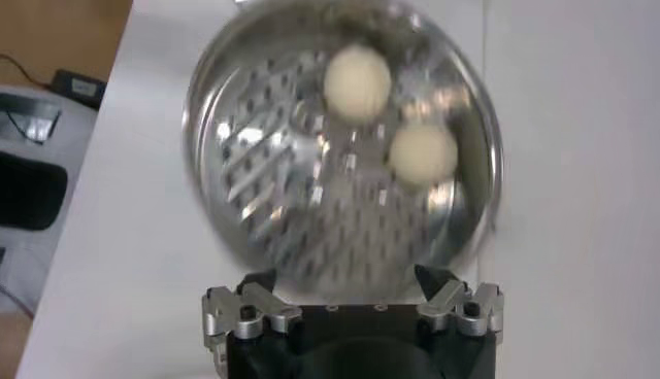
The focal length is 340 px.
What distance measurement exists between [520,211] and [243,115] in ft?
1.640

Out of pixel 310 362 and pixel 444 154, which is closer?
pixel 310 362

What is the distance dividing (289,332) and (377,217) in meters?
0.231

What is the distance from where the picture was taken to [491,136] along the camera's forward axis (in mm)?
343

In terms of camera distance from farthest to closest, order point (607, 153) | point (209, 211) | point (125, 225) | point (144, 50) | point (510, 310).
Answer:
point (607, 153) > point (510, 310) > point (144, 50) > point (125, 225) > point (209, 211)

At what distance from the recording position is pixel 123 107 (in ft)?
1.514

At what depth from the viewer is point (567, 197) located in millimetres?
625

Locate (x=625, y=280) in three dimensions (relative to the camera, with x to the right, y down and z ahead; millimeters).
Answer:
(538, 156, 618)

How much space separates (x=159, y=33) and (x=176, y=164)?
0.202m

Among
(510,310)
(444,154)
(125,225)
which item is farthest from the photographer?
(510,310)

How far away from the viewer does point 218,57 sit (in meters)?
0.291

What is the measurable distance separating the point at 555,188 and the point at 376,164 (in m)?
0.440

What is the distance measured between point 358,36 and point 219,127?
175 mm

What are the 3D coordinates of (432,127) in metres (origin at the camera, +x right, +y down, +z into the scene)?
(0.108, -0.074, 0.368)

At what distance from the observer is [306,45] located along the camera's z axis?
1.157 ft

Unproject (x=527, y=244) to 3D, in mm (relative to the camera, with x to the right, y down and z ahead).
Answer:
(335, 84, 581)

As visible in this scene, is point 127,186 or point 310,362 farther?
point 127,186

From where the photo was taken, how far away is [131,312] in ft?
1.362

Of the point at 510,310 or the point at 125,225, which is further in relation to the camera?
the point at 510,310

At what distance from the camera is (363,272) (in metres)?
0.351

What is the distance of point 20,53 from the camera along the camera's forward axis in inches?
42.59

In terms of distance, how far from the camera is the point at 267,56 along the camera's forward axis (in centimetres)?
33.5

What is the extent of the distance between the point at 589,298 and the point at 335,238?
20.75 inches
